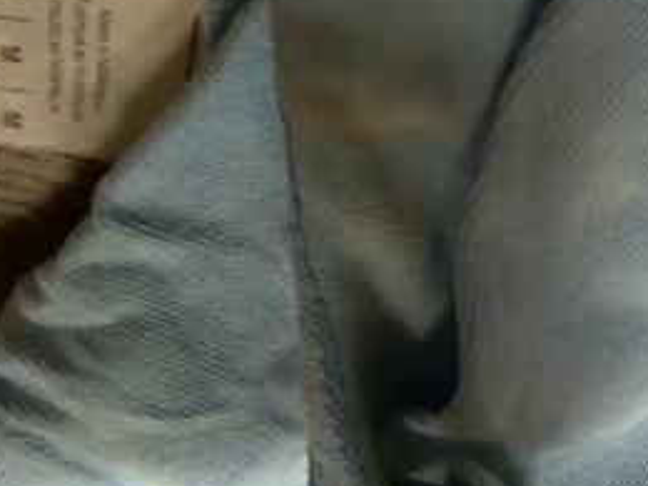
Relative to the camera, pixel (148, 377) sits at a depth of 10 cm.
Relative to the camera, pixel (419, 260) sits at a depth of 9 cm.
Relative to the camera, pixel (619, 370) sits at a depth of 10 cm.
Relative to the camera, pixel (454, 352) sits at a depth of 9 cm.
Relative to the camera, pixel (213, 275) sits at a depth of 10 cm.
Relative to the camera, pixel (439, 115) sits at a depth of 8 cm.
